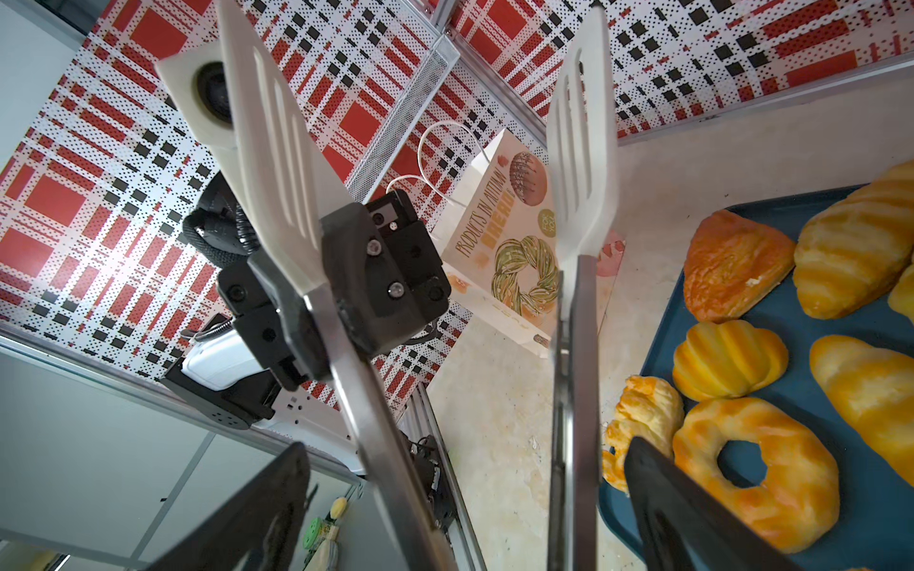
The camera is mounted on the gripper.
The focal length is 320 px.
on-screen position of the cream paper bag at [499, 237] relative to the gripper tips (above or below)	above
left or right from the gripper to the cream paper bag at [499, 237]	right
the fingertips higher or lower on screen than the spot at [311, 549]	higher
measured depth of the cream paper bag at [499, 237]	16 inches
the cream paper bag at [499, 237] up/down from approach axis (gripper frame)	down by 2 inches
